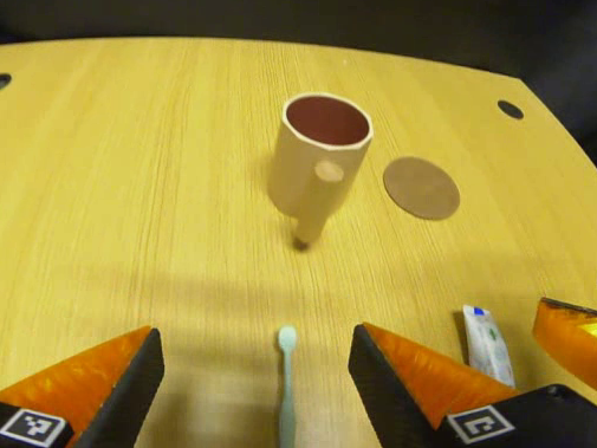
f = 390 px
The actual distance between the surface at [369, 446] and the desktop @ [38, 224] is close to 31 cm.
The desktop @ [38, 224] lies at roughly 26 cm from the camera.
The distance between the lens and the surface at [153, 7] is 43 cm.
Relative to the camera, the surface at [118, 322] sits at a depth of 23 cm.
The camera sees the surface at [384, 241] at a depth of 31 cm.
